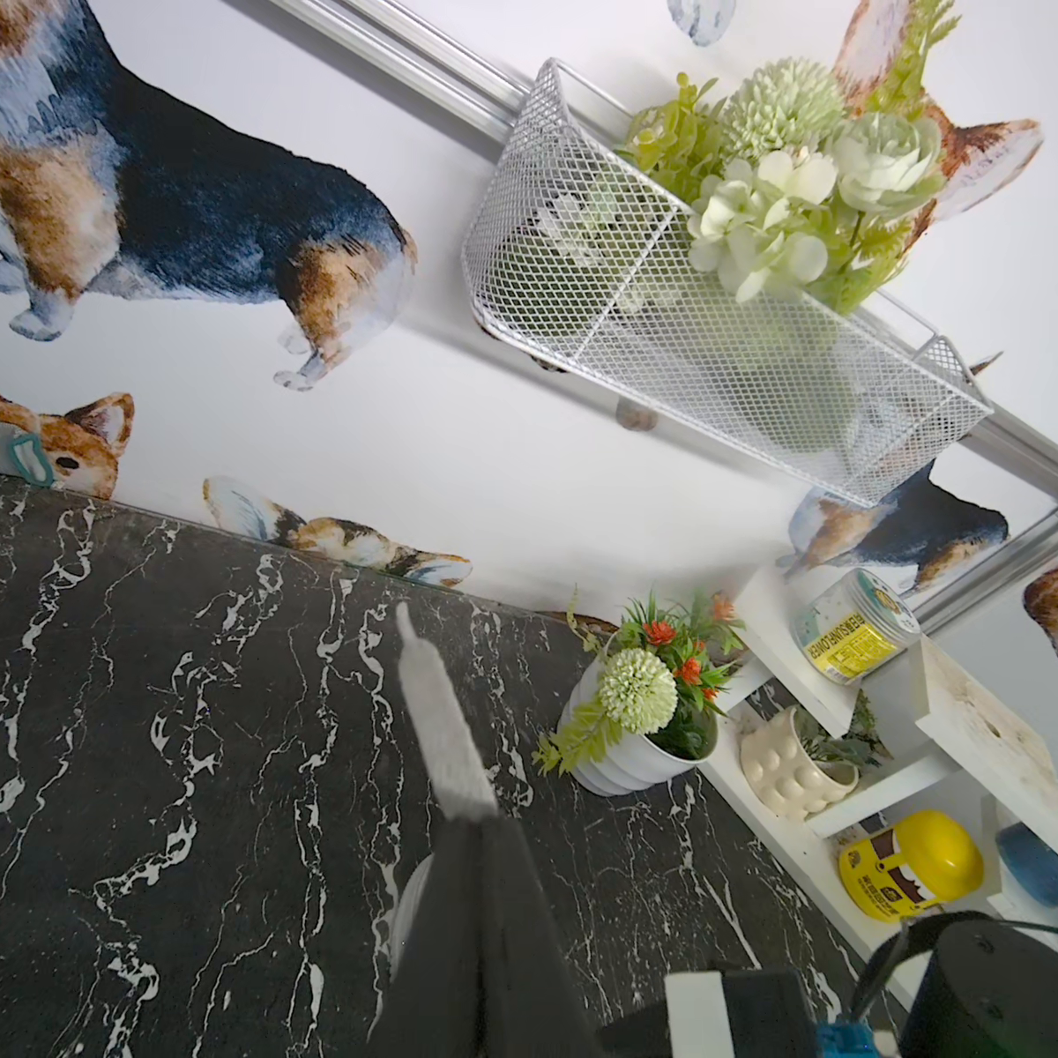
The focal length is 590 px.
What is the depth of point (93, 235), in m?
0.411
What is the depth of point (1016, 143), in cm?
45.6
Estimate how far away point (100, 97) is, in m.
0.362
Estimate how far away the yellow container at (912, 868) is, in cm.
57.7
